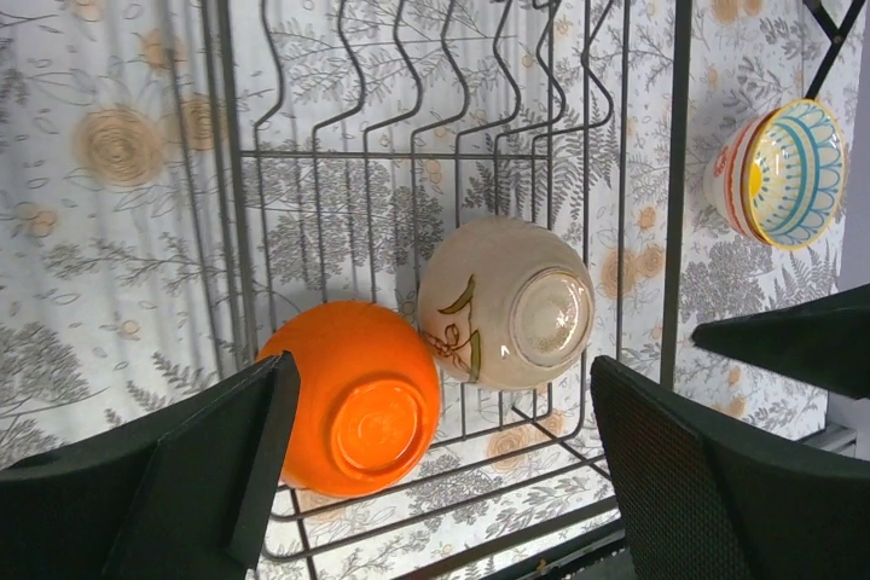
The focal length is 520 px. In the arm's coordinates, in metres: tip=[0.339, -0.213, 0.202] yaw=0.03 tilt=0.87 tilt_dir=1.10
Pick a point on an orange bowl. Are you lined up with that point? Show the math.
Orange bowl: pixel (365, 422)
Where the gripper would land if lowered vertically: (288, 288)
Offset right in the image ~ 0.017 m
Offset up in the image ~ -0.060 m
Image right, in the arm's axes = (cos(yaw), sin(yaw)) = (cos(0.03), sin(0.03)) = (1.000, 0.030)
Image up, in the arm's axes = (-sin(yaw), cos(yaw)) = (-0.030, 1.000)
Move = offset right * image right + offset up * image up = 0.017 * (1.000, 0.030) + (-0.060) * (-0.030, 1.000) = (0.019, -0.059) m
New position = tip + move = (0.339, -0.213) + (0.019, -0.059) = (0.358, -0.272) m
Distance to move = sqrt(0.019**2 + (-0.059)**2) = 0.062 m
Lined up (within 0.02 m)? 0.062 >= 0.02, so no
